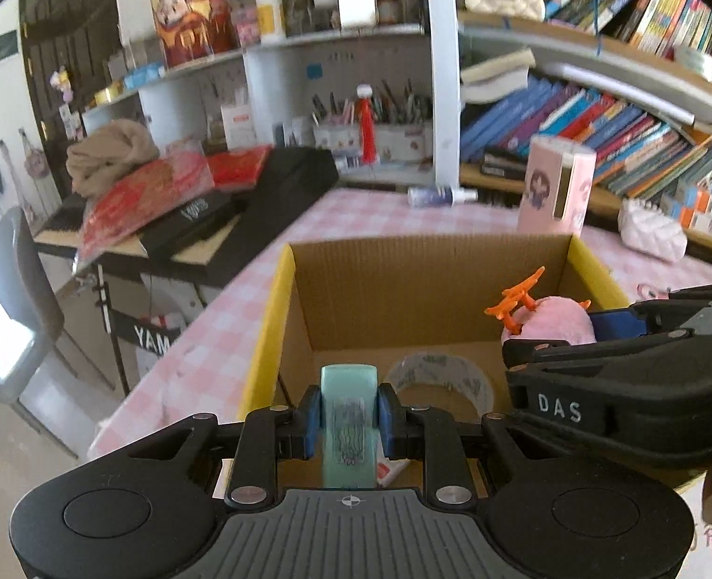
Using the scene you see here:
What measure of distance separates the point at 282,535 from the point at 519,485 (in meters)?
0.047

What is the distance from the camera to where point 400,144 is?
70.6 centimetres

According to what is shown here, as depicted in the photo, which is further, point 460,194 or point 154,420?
point 460,194

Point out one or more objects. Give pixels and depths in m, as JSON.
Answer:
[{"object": "tape roll", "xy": [438, 378], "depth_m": 0.275}, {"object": "open corrugated cardboard box", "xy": [426, 284], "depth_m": 0.276}, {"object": "pink checked tablecloth", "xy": [351, 214], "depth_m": 0.553}]

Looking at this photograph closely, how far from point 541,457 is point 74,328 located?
2.236 metres

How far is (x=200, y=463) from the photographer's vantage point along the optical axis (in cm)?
7.1

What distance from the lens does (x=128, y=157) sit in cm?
74.7

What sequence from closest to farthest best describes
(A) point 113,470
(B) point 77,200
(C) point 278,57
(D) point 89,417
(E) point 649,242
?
(A) point 113,470
(E) point 649,242
(C) point 278,57
(B) point 77,200
(D) point 89,417

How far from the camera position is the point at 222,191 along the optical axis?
0.545 meters

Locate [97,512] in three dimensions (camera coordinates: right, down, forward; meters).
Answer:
(-0.049, 0.041, 0.042)

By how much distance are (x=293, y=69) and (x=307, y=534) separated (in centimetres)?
92.5

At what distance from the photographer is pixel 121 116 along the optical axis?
0.873 metres

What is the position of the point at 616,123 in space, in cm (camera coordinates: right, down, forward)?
(46.1, -30.3, 44.1)

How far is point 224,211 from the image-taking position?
0.508m

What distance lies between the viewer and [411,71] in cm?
69.6

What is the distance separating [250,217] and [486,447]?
49.9 cm

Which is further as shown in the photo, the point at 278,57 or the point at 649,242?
the point at 278,57

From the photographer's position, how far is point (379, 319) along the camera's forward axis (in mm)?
300
